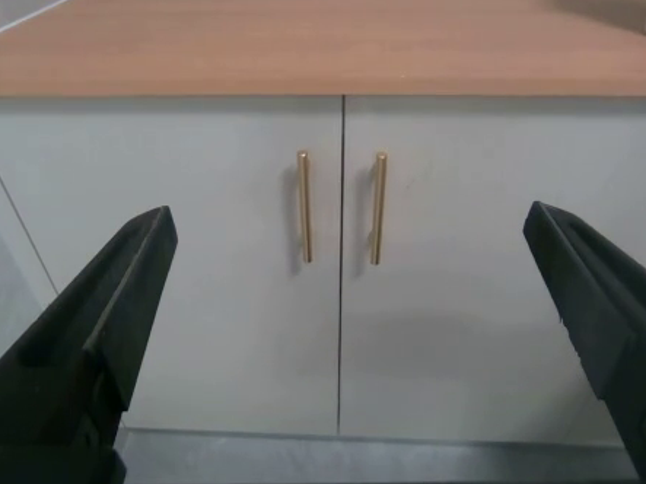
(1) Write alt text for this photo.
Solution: A gripper's dark fingers frame a closed white cabinet with gold handles and a wood-look top.
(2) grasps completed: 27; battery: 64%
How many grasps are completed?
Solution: 27 grasps
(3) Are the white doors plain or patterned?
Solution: The white doors are plain, with no printed pattern.
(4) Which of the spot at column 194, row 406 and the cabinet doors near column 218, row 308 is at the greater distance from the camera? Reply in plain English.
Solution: The spot at column 194, row 406 is the farther one.
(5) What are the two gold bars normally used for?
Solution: They are handles for pulling the doors open.
